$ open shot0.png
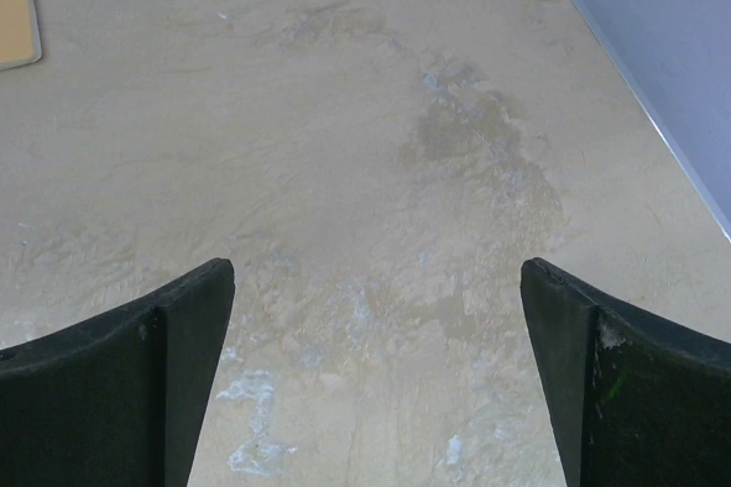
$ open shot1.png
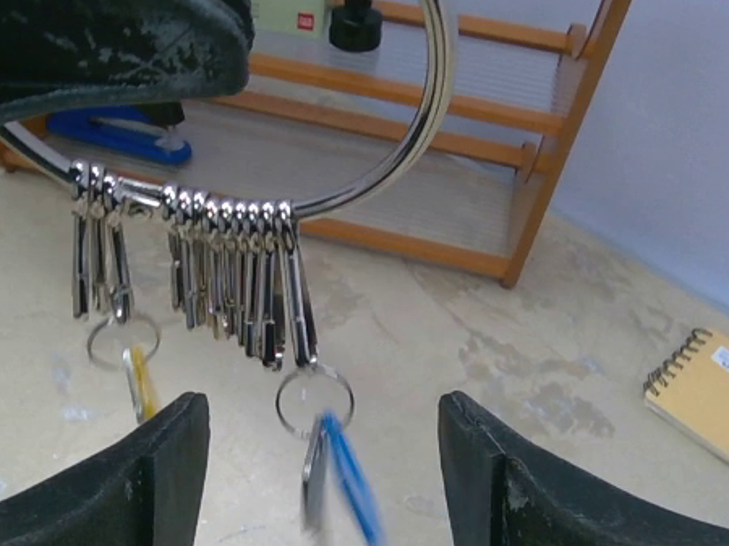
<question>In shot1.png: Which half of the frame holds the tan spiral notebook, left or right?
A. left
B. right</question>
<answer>B</answer>
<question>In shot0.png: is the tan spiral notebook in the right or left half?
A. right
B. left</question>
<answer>B</answer>
